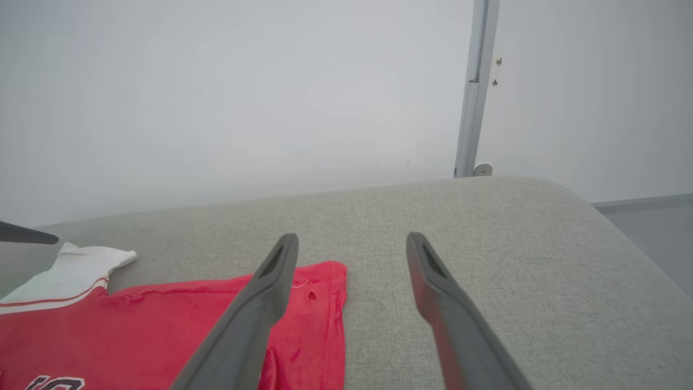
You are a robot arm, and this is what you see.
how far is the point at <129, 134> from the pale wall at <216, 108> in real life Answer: roughly 19.3 centimetres
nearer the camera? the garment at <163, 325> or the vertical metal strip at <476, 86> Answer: the garment
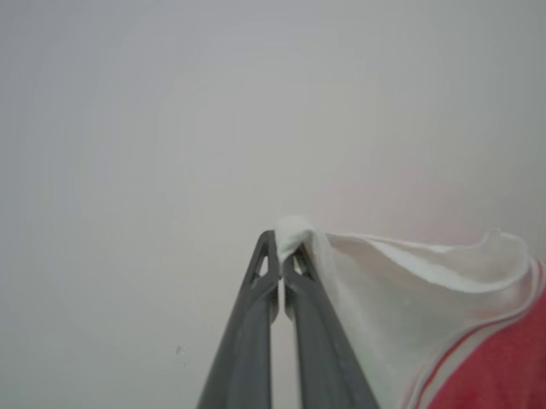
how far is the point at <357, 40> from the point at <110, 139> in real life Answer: roughly 33.4 centimetres
